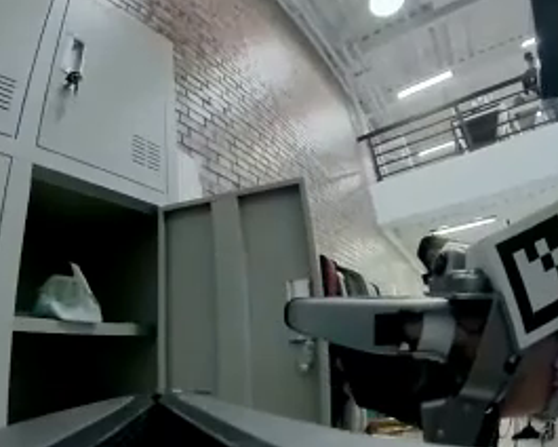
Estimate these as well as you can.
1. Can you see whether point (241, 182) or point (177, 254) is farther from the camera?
Point (241, 182).
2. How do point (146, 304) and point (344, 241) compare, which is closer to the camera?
Point (146, 304).
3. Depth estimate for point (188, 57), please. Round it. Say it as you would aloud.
One hundred sixty centimetres.
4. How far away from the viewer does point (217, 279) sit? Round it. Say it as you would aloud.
Forty-nine centimetres.
